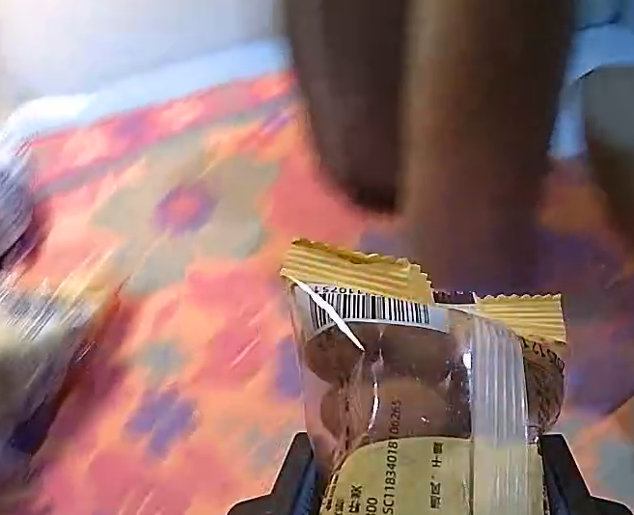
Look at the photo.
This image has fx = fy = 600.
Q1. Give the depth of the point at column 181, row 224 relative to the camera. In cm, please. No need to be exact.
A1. 35 cm

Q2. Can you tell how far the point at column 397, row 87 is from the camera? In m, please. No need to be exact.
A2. 0.27 m

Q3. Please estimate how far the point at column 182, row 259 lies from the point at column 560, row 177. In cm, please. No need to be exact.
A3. 24 cm

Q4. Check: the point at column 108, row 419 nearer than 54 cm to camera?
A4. Yes

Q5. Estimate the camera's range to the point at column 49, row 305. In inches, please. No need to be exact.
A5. 10 in

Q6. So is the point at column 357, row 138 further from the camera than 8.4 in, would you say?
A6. Yes

